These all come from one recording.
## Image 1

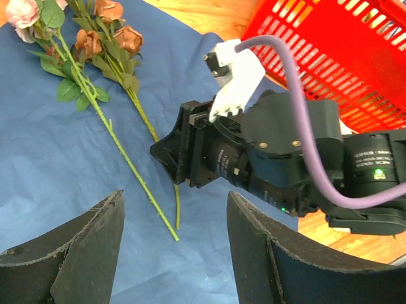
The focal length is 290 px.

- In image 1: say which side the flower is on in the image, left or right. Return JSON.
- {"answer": "left"}
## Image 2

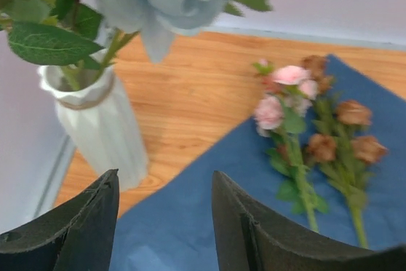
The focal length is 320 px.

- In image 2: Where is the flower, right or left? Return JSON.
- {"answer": "right"}
